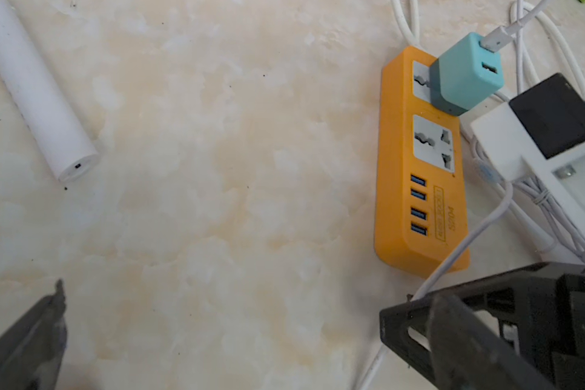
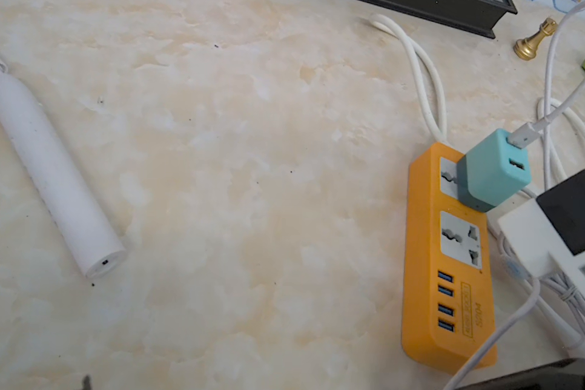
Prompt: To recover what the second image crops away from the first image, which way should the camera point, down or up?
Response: Down.

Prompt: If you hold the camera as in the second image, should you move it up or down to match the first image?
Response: Down.

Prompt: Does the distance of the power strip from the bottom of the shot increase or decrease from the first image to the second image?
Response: Decrease.

